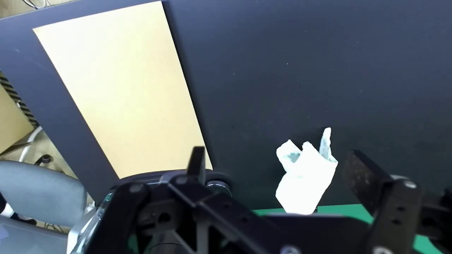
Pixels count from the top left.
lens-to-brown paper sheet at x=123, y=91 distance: 639 mm
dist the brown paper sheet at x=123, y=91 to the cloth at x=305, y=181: 481 mm
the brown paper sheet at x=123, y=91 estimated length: 450 mm
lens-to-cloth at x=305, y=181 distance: 563 mm
